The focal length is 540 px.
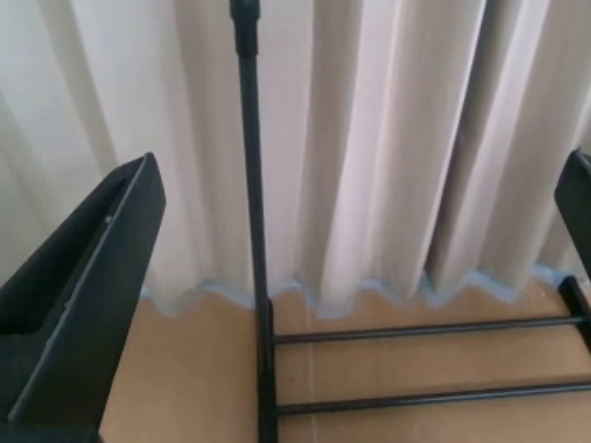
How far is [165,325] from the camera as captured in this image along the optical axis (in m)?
1.31

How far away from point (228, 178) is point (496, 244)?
2.099ft

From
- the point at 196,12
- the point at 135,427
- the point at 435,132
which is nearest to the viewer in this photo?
the point at 196,12

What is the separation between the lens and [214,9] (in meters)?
0.82

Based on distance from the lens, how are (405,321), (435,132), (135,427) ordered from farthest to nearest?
(405,321) > (135,427) > (435,132)

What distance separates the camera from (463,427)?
1.11 metres

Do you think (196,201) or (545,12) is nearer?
(545,12)

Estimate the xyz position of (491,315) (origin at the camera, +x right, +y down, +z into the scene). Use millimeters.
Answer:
(475, 226, 1300)

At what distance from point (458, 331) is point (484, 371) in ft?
0.35

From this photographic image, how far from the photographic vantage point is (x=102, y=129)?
96.1cm

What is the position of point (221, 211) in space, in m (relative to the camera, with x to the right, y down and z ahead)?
(-0.155, -0.023, 1.156)

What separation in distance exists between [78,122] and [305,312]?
2.166ft

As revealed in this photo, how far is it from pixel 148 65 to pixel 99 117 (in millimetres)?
132

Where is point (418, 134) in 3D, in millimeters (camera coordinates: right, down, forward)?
(231, -164, 995)

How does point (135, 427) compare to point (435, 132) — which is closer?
point (435, 132)

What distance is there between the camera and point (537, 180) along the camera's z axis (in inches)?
42.34

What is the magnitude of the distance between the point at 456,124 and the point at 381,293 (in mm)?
537

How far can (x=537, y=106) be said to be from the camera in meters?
0.98

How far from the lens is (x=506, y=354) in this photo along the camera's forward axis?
121.9 centimetres

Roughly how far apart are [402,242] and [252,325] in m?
0.40

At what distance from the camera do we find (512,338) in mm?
1250

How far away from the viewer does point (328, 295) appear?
1.26 metres

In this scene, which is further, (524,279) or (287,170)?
(524,279)
